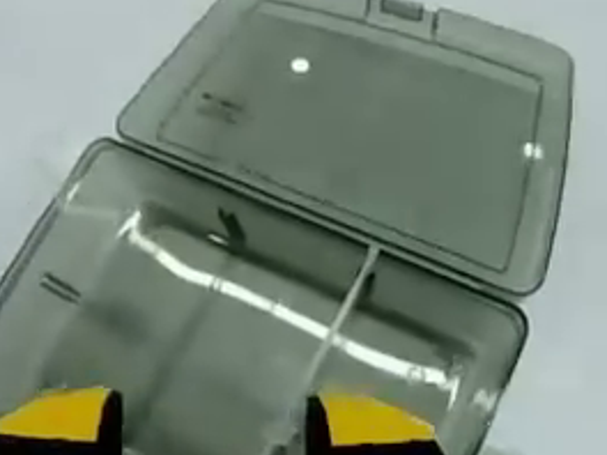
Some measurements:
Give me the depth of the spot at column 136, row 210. 0.200 m
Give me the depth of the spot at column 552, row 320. 0.171 m
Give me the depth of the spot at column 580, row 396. 0.158 m
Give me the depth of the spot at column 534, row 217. 0.152 m
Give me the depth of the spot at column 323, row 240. 0.160 m
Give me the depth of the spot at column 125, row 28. 0.252 m
